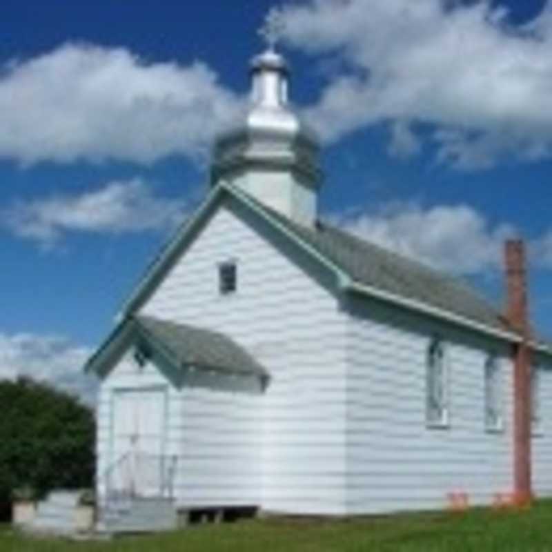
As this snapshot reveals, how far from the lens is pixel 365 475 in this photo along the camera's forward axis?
85.9ft

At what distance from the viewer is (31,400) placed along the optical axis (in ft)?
99.0

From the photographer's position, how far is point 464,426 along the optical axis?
3066cm

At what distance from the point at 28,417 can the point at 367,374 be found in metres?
8.35

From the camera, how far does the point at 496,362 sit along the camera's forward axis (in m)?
33.0

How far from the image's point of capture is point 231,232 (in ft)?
93.2

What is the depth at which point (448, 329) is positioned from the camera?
30.1 meters

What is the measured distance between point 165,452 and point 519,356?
1232cm

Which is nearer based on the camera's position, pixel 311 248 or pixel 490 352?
pixel 311 248

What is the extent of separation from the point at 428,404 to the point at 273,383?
4116 mm

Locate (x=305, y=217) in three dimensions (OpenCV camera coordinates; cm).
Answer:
(68, -137, 3012)

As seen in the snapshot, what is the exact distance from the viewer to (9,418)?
29.3 m

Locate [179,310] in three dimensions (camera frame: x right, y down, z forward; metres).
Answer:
(-2.19, 0.79, 29.38)

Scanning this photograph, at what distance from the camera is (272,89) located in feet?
100

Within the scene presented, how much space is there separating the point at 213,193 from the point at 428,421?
6.98 meters

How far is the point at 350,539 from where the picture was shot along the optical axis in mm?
20750

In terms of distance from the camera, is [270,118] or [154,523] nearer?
[154,523]

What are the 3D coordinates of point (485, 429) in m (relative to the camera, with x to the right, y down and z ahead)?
(5.15, 3.78, 31.92)

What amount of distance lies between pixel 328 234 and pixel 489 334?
16.4 ft

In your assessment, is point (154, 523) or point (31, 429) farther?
point (31, 429)

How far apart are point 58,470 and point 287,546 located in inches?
435
